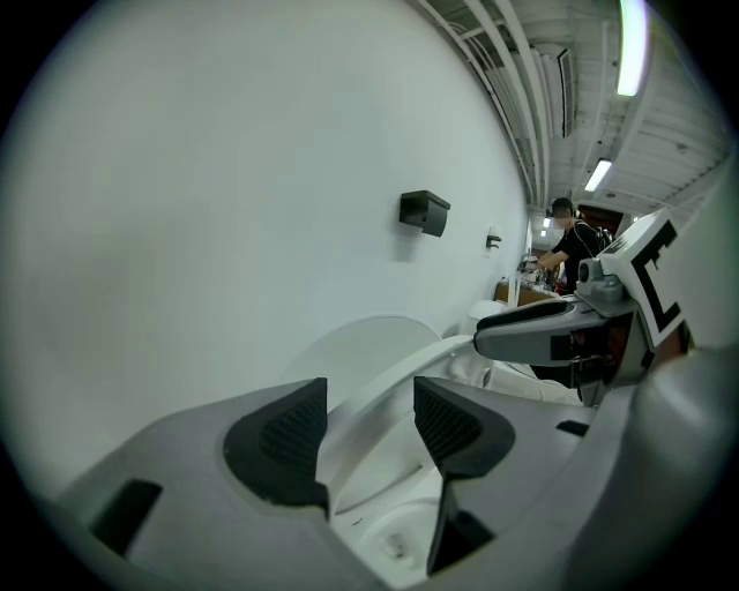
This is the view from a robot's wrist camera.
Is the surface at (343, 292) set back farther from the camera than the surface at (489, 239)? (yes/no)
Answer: No.
